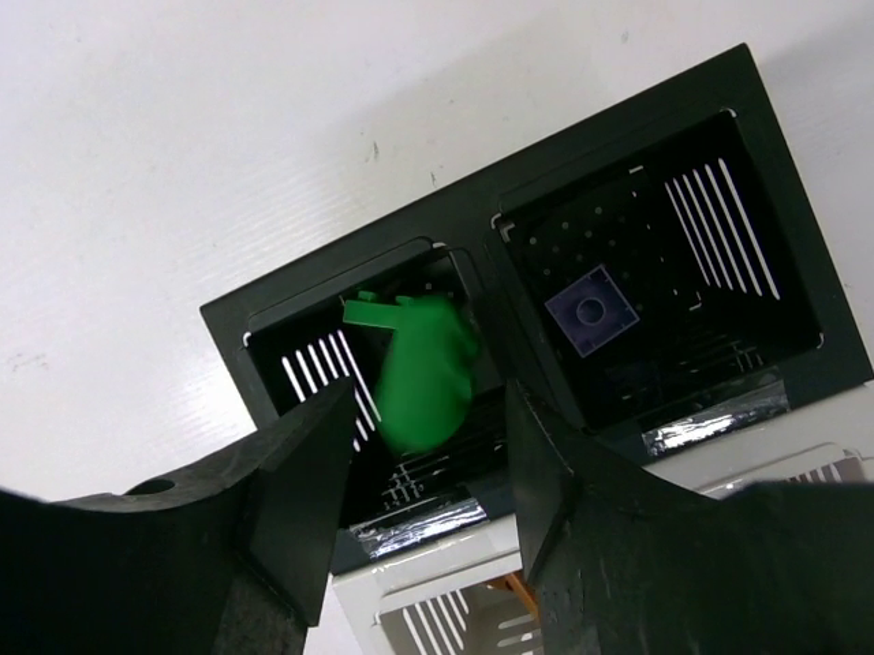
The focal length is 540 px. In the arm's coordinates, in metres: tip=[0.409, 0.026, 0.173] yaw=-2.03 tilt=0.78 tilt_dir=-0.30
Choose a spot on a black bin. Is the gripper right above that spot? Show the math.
Black bin: at (765, 178)
Spot straight below the gripper: (459, 357)
Gap right in the picture: about 0.094 m
Gap up in the picture: about 0.061 m
Picture right, in the arm's axes = (cos(yaw), sin(yaw)) = (cos(-2.03), sin(-2.03)) = (-0.443, -0.896)
Picture up, in the arm's axes = (-sin(yaw), cos(yaw)) = (0.896, -0.443)
Move = gap right * picture right + gap up * picture up = 0.094 * (-0.443, -0.896) + 0.061 * (0.896, -0.443) = (0.013, -0.111) m
Goal = tip + move = (0.409, 0.026) + (0.013, -0.111) = (0.422, -0.085) m
Distance to move = sqrt(0.013^2 + (-0.111)^2) = 0.112 m
Lined up (within 0.02 m)? 0.112 >= 0.02, so no
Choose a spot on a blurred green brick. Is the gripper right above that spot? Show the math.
Blurred green brick: at (426, 369)
Spot straight below the gripper: (459, 357)
Gap right in the picture: about -0.013 m
Gap up in the picture: about -0.004 m
Picture right, in the arm's axes = (cos(yaw), sin(yaw)) = (cos(-2.03), sin(-2.03)) = (-0.443, -0.896)
Picture up, in the arm's axes = (-sin(yaw), cos(yaw)) = (0.896, -0.443)
Move = gap right * picture right + gap up * picture up = -0.013 * (-0.443, -0.896) + (-0.004) * (0.896, -0.443) = (0.002, 0.013) m
Goal = tip + move = (0.409, 0.026) + (0.002, 0.013) = (0.411, 0.039) m
Distance to move = sqrt(0.002^2 + 0.013^2) = 0.013 m
Lined up (within 0.02 m)? 0.013 < 0.02, so yes
